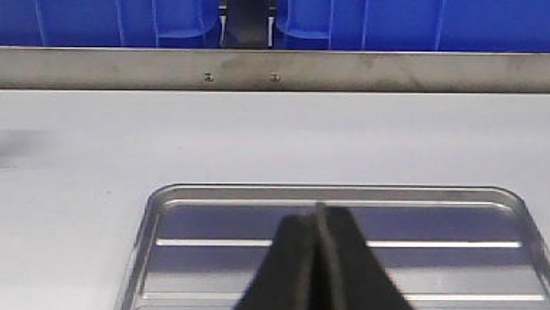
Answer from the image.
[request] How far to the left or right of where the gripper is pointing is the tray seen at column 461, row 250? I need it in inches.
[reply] 3.5 inches right or so.
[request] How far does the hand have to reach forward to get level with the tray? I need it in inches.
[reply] That'd be 10.1 inches.
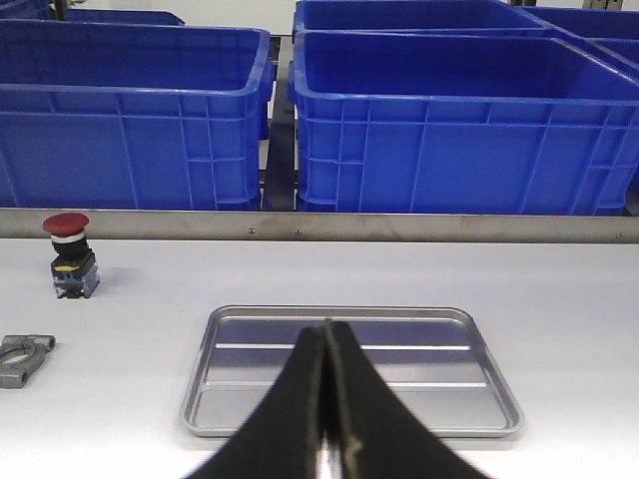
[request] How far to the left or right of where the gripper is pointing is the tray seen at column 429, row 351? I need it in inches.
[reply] 3.6 inches right or so.
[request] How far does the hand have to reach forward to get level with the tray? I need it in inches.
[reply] That'd be 10.0 inches.
